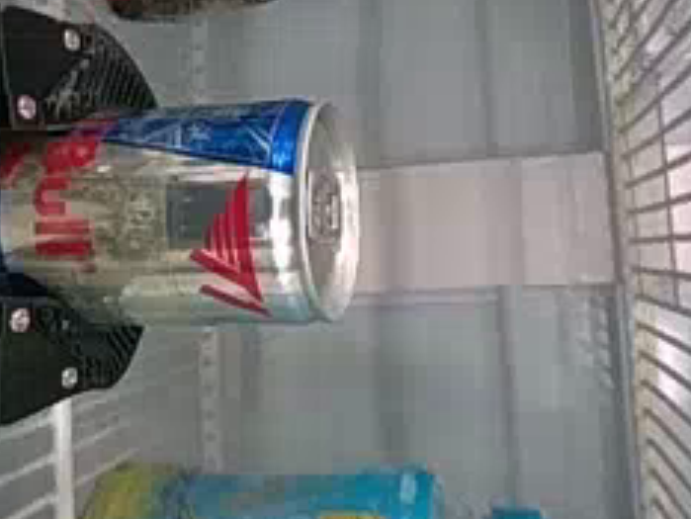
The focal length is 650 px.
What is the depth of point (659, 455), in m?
0.36
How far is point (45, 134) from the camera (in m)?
0.14
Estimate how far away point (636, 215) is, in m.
0.38
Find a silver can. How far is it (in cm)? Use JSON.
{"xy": [179, 212], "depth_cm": 13.2}
